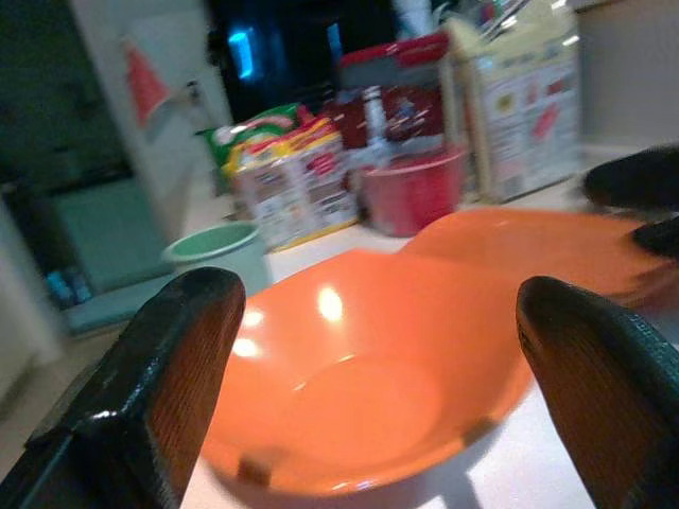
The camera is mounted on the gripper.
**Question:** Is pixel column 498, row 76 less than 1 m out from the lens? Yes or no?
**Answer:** Yes

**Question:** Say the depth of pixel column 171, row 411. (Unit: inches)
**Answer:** It's roughly 2.6 in from the lens.

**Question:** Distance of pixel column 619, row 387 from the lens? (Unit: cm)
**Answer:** Pixel column 619, row 387 sits about 6.5 cm away.

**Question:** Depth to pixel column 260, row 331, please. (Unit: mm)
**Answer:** Around 273 mm.

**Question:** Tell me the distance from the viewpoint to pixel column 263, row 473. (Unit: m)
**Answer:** I'd say 0.151 m.

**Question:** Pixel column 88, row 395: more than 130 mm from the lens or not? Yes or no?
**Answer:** No

